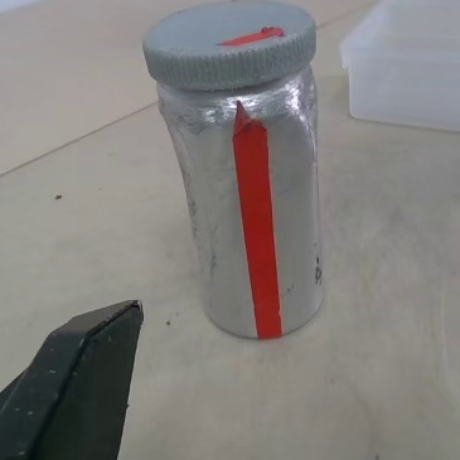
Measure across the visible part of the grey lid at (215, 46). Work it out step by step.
Real span: about 4.8 cm
Endpoints: (145, 55), (315, 34)
Apparent span = sqrt((315 - 145)^2 + (55 - 34)^2) = 171 px
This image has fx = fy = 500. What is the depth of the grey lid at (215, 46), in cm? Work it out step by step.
Distance from the camera = focal length * real span / apparent span = 500 * 4.8 / 171 = 14.0 cm
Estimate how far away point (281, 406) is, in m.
0.17
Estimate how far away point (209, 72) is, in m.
0.13
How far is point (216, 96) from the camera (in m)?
0.14
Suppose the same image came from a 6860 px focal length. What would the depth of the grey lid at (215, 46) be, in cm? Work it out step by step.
Distance from the camera = focal length * real span / apparent span = 6860 * 4.8 / 171 = 192.6 cm
